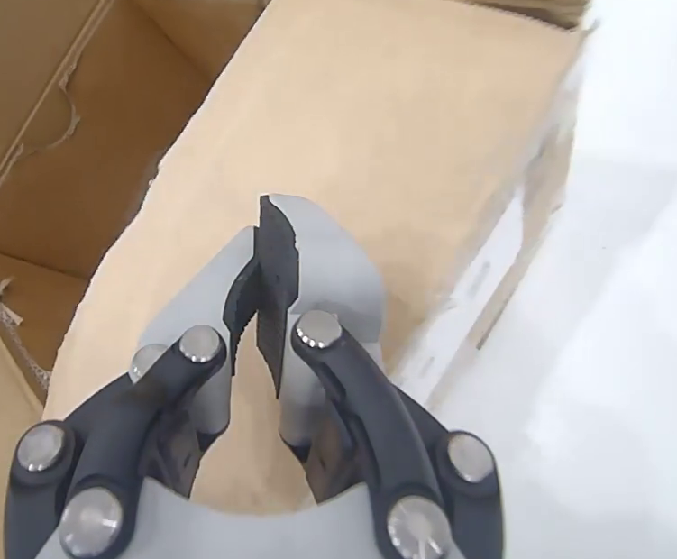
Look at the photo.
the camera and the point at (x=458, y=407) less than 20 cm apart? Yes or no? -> No.
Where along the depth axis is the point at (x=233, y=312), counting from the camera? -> Around 9.3 cm.
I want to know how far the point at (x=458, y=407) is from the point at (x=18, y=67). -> Around 36.5 cm.
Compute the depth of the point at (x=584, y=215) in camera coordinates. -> Around 27.6 cm.
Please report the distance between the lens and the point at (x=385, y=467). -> Around 7.1 cm.
